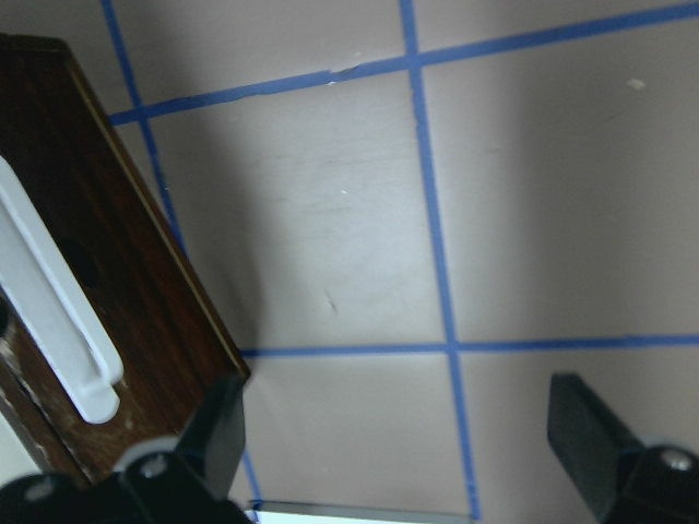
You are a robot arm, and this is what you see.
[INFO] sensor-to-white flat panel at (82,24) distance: 16.3in
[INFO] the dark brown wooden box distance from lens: 15.1in
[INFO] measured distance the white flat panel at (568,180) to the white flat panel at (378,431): 11.4in
